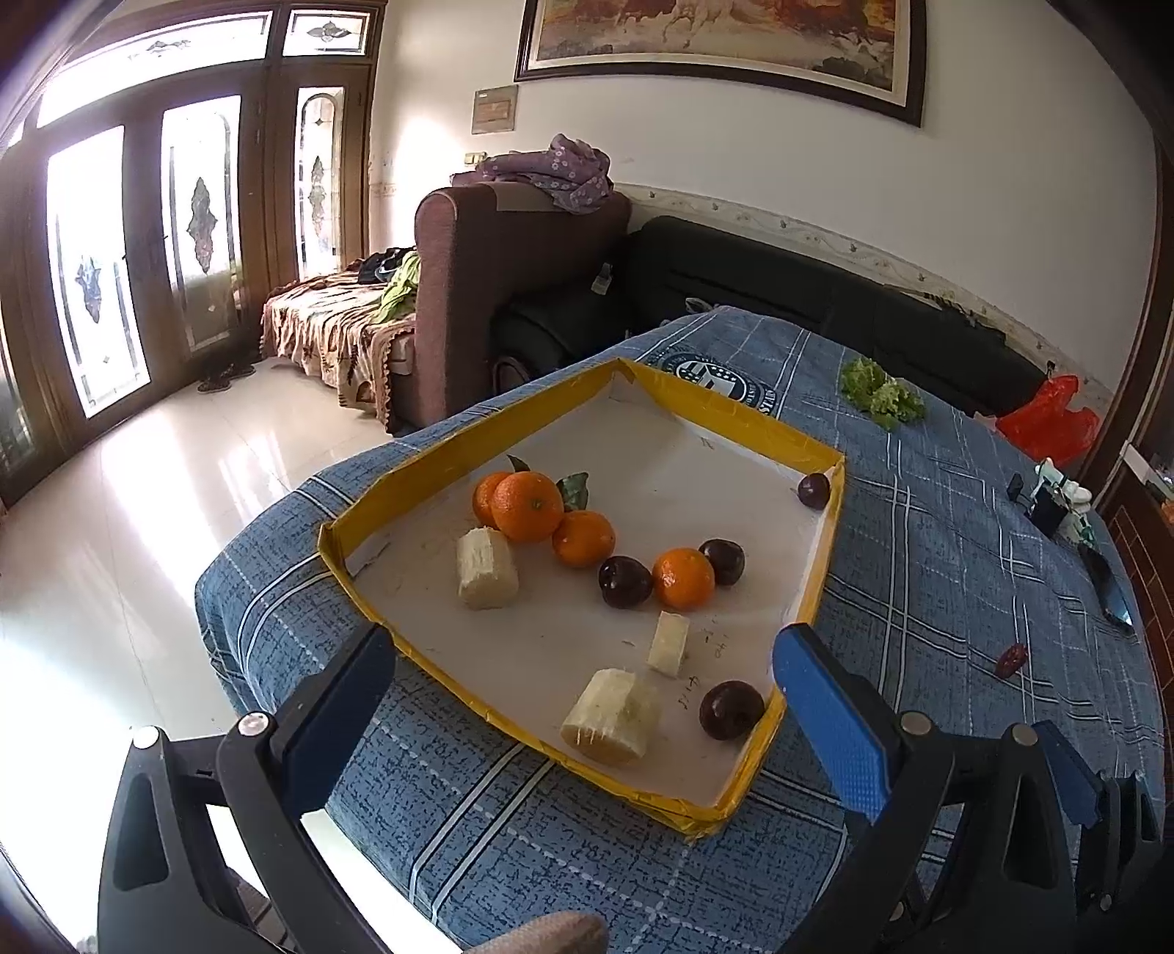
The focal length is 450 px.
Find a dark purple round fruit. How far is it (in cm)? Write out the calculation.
Location: (625, 581)
Endpoints: (599, 584), (652, 579)
Span in the image = √((652 − 599)² + (584 − 579)²) = 53 px
Physical span ≈ 2.8 cm
Distance = focal length × physical span ÷ span in the image = 450 × 2.8 ÷ 53 = 23.8 cm
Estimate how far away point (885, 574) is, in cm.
28.0
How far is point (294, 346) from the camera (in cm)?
182.2
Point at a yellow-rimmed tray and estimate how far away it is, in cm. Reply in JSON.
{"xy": [687, 465], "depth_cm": 34.7}
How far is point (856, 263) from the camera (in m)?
1.32
